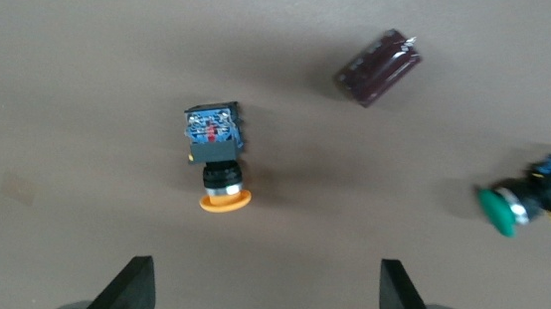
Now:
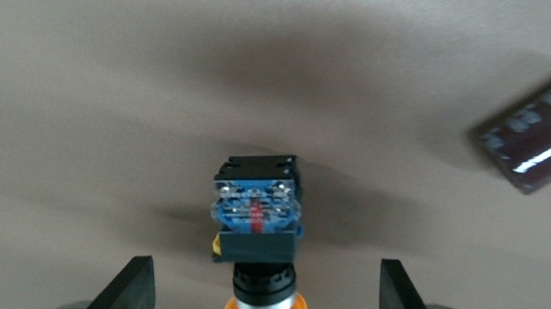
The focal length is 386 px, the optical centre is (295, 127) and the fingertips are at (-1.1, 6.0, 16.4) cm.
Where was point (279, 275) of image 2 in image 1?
[229, 170]
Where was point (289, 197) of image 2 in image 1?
[228, 119]
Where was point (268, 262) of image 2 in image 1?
[220, 161]
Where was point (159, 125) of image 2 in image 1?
[154, 89]
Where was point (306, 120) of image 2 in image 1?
[240, 79]
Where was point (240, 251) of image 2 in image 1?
[203, 155]
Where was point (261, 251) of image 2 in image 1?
[215, 153]
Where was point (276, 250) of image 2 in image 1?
[224, 152]
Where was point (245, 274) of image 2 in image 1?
[208, 171]
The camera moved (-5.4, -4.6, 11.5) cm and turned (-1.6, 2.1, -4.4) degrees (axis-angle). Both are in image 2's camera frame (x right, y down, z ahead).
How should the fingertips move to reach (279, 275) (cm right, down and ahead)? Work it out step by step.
Same point in image 1: (229, 170)
Lens distortion: small
Without the rotation = (229, 170) rotated by (1.6, -2.1, 4.4) degrees = (212, 154)
Disparity in y = 154 - 275 = -121 px
Pixels from centre = 154 - 127 = 27 px
Depth = (focal length * move down - pixels from centre * move ahead) / disparity = (386 * (-4.6) - 27 * 11.5) / (-121) = (-1775.6 - 310.5) / (-121) = -2086.1 / (-121) = 17.2 cm
Right of the camera = (x - centre x) * depth / focal length = (279 - 295) * 17.2 / 386 = -0.7 cm
Down from the camera = (y - centre y) * depth / focal length = (275 - 127) * 17.2 / 386 = 6.6 cm
Offset = (right, down, depth) - fingertips = (-0.7, 6.6, 17.2) - (-1.1, 6.0, 16.4) = (0.4, 0.6, 0.8) cm
If I closed now, would that point be between the fingertips? maybe
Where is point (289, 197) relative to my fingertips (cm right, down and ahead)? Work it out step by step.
Same point in image 1: (228, 119)
Lens distortion: small
Without the rotation = (228, 119) rotated by (1.6, -2.1, 4.4) degrees = (214, 102)
Disparity in y = 102 - 197 = -95 px
Pixels from centre = 102 - 127 = -25 px
Depth = (focal length * move down - pixels from centre * move ahead) / disparity = (386 * (-4.6) - (-25) * 11.5) / (-95) = (-1775.6 - (-287.5)) / (-95) = -1488.1 / (-95) = 15.7 cm
Right of the camera = (x - centre x) * depth / focal length = (289 - 295) * 15.7 / 386 = -0.2 cm
Down from the camera = (y - centre y) * depth / focal length = (197 - 127) * 15.7 / 386 = 2.8 cm
Offset = (right, down, depth) - fingertips = (-0.2, 2.8, 15.7) - (-1.1, 6.0, 16.4) = (0.9, -3.2, -0.7) cm
If I closed now, would that point be between the fingertips? no
